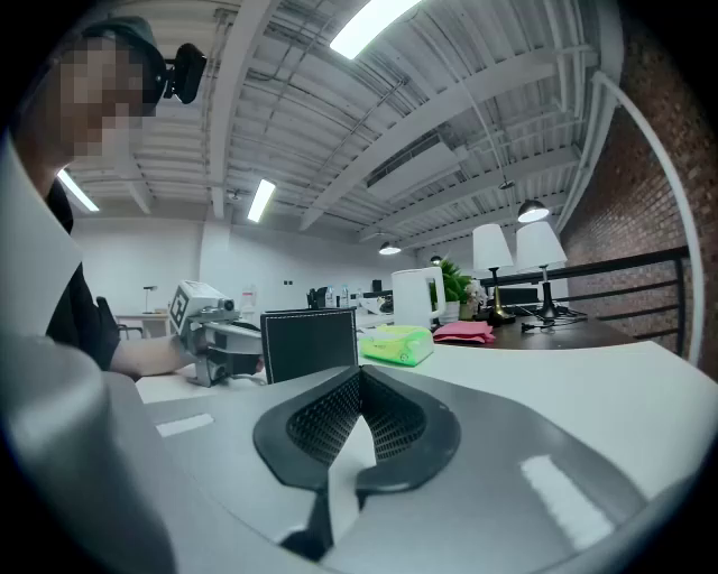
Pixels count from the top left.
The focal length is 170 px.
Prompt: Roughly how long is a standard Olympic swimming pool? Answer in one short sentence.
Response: An Olympic swimming pool is 50 metres long.

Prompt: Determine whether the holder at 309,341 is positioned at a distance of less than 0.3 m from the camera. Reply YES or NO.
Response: YES.

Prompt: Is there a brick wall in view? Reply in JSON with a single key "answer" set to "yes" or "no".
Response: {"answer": "yes"}

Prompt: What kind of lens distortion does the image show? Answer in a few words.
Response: Strong fisheye distortion, dark corners

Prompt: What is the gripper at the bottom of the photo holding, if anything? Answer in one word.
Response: Nothing

